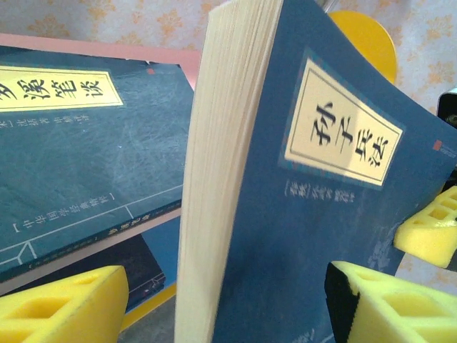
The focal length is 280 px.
Q: What 3D move, in the hand's own frame, puts the fingertips on the book near (311,157)?
A: right by 2.7 centimeters, up by 3.6 centimeters and forward by 1.6 centimeters
Q: Is the label near (27,88) on the gripper's right or left side?
A: left
Q: What is the projected distance from the fingertips to the label near (27,88) along the approach direction?
A: around 10.1 centimeters
Q: Which direction, up or down in its own view, must the hand go to point right at the label near (27,88)?
A: up
